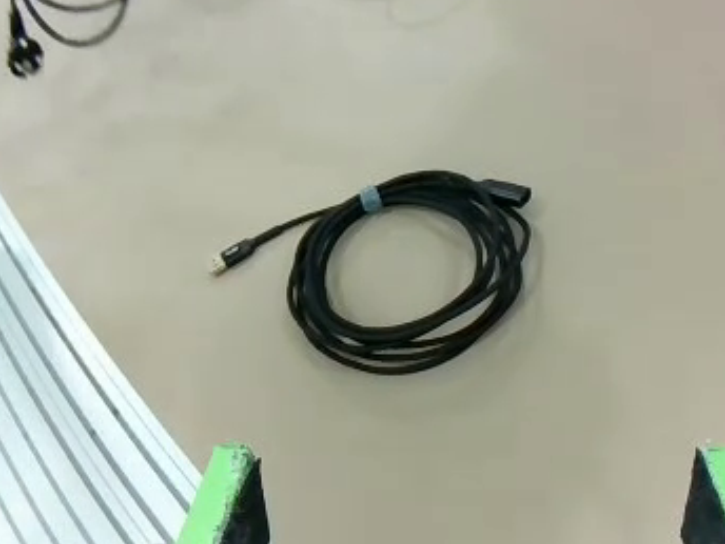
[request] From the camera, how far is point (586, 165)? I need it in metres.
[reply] It's 0.498 metres away.
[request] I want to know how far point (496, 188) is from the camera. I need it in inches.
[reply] Point (496, 188) sits about 18.9 inches away.
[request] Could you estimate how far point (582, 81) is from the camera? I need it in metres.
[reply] Point (582, 81) sits about 0.541 metres away.
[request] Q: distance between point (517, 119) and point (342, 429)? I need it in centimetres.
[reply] The distance is about 25.5 centimetres.
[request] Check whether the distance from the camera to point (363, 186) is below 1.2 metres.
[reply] Yep
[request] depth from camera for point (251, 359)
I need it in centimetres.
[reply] Approximately 48.5 centimetres.
